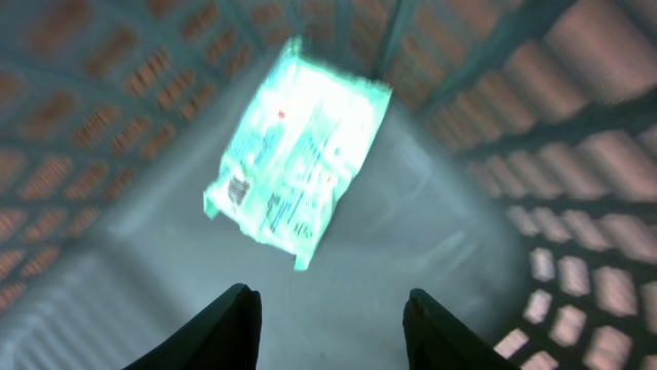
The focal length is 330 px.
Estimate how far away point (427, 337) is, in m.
0.07
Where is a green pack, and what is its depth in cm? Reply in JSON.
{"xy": [295, 154], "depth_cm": 20.5}
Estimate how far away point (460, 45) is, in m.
0.11
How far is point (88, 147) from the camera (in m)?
0.17
